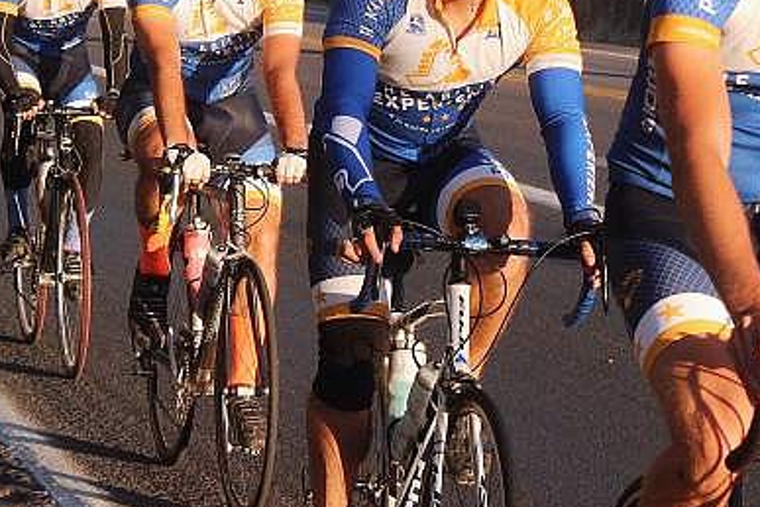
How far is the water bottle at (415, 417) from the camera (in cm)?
502.0
